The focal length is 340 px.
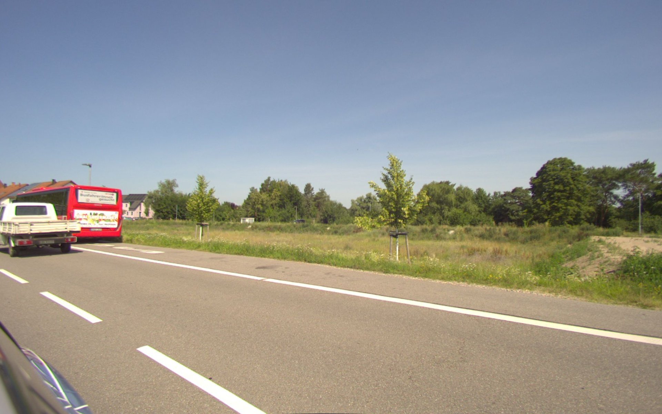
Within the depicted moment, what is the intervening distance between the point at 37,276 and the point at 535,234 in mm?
49463

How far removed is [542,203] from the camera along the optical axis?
6053 centimetres

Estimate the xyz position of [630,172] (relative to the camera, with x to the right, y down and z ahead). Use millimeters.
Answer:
(60759, -6421, 68588)

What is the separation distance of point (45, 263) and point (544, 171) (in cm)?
7072

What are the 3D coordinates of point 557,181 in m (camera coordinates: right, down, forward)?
(40.21, -4.17, 59.88)

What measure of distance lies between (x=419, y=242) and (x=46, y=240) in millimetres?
43916

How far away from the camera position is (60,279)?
26.1 feet

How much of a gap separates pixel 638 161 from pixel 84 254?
90.5 metres

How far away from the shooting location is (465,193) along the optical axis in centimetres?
7442

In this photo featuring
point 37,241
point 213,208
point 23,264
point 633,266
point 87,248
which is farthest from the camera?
point 213,208

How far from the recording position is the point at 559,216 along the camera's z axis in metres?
58.5

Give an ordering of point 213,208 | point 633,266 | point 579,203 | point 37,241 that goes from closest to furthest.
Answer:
point 37,241
point 633,266
point 213,208
point 579,203

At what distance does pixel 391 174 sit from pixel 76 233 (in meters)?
11.5

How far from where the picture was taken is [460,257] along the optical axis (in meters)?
31.4

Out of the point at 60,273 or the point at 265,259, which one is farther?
the point at 265,259

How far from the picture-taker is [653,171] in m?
65.9

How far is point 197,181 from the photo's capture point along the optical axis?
19.6 m

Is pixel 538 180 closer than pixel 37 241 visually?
No

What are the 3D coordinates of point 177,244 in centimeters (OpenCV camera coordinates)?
(-740, 187, 1709)

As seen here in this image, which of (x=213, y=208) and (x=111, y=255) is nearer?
(x=111, y=255)

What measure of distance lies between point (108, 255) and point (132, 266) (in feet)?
13.1

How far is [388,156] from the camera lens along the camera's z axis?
12580 mm

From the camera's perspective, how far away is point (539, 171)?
6475 centimetres
